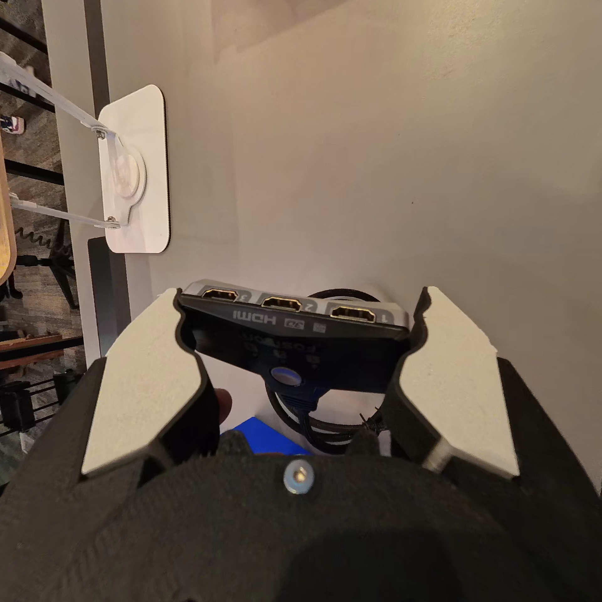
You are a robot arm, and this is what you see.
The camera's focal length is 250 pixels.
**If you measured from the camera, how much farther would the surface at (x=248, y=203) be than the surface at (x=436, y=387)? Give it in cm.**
The gap is 22.7 cm.

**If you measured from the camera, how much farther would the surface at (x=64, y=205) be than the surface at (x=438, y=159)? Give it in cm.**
The gap is 168.6 cm.

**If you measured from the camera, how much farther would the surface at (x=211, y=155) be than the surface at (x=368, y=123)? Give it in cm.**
The gap is 8.8 cm.

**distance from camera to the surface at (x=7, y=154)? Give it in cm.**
230.0 cm from the camera.

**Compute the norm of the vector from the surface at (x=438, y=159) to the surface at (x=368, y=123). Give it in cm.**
I'd say 7.1 cm.

